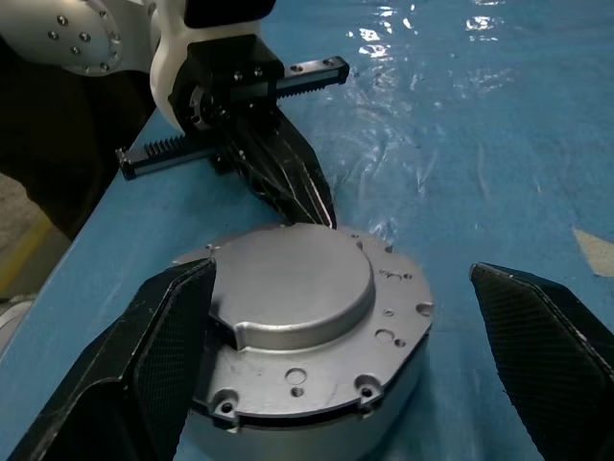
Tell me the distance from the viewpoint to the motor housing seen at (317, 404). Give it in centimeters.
8.6

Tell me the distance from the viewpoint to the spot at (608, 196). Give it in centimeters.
20.2

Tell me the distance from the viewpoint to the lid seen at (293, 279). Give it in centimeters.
11.2

